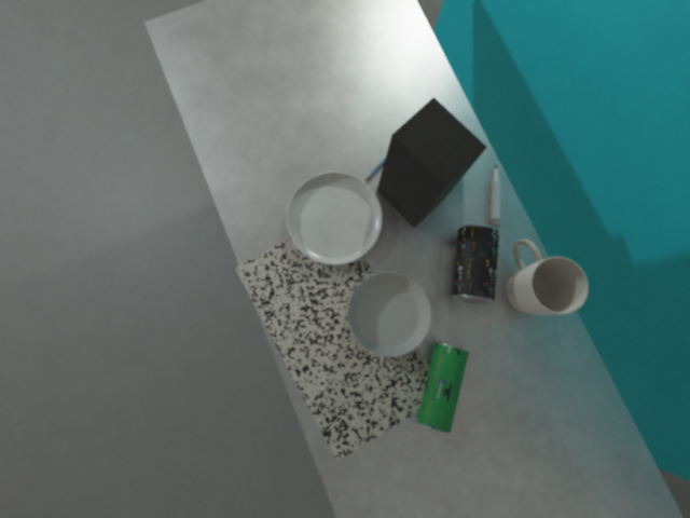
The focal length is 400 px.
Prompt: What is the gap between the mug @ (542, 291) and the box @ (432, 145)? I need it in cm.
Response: 13.3 cm.

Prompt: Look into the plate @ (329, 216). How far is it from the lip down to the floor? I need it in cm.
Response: 1.3 cm.

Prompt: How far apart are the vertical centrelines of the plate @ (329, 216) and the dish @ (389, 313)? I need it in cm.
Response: 18.7 cm.

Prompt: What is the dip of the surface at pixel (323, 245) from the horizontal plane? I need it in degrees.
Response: 0 deg.

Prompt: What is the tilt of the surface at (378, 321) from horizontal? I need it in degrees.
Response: 0 deg.

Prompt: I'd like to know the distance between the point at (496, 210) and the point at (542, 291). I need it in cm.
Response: 15.8 cm.

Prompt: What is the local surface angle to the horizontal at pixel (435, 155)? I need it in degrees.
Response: 0 deg.

